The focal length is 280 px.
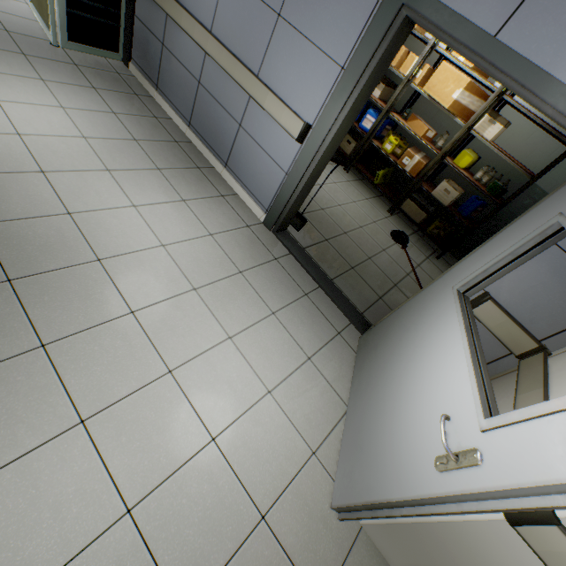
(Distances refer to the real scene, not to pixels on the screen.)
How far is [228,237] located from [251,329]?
1050 mm

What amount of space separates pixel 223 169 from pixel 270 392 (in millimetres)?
2661

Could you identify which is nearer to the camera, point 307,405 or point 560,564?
point 560,564

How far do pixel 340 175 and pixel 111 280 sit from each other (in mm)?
4500

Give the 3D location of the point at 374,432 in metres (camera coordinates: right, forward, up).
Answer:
(0.58, 1.80, -0.95)

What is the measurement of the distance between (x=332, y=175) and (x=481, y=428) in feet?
15.5

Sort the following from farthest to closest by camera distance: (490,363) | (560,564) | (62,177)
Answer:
(62,177)
(490,363)
(560,564)

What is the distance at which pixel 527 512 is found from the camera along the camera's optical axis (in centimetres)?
110

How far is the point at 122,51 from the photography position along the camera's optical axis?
404cm

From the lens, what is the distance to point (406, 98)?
17.1ft

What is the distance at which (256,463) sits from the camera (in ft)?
5.73

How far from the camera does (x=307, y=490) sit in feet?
5.86

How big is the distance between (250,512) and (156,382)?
0.92 m

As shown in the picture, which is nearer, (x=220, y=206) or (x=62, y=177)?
(x=62, y=177)

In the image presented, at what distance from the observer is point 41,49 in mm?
3375

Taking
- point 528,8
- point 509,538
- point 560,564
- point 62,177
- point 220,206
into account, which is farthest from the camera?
point 220,206

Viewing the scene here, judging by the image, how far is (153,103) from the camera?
12.5 feet

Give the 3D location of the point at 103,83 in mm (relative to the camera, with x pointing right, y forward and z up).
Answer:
(-2254, 3545, 2498)

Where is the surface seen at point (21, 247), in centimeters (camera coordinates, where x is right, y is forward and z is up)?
(-175, 189, 24)

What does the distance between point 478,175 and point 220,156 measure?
3.96m

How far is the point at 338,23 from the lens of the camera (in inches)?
85.0

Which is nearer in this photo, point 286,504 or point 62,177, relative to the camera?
point 286,504

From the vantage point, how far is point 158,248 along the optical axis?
2.40m
